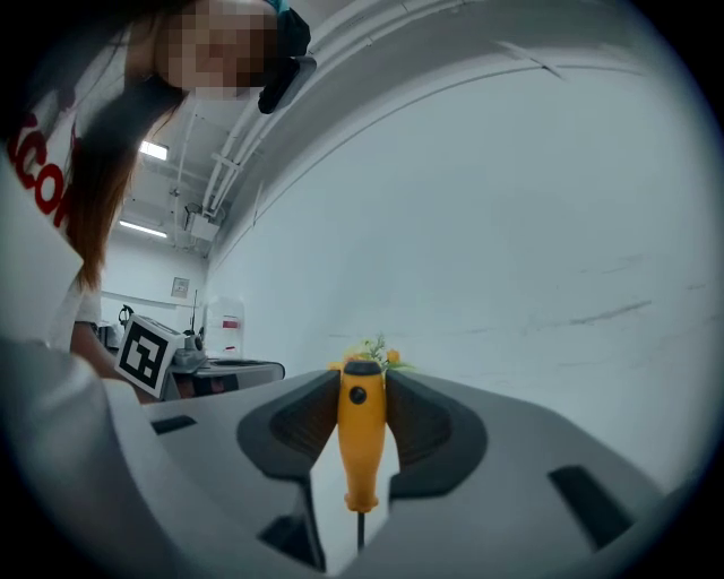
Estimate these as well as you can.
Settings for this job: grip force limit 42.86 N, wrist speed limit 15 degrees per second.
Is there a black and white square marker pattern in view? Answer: Yes, on the left.
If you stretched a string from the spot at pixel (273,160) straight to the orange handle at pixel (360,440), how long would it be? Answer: I get 96.4 inches.
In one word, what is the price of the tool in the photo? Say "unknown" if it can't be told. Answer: Unknown
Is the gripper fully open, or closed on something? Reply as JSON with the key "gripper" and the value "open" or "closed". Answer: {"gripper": "closed"}
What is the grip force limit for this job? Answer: 42.86 N
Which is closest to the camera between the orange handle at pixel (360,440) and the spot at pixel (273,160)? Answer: Looks like the orange handle at pixel (360,440).
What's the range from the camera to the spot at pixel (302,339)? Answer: Around 27.9 inches.
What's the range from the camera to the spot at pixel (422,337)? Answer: Approximately 16.8 inches.
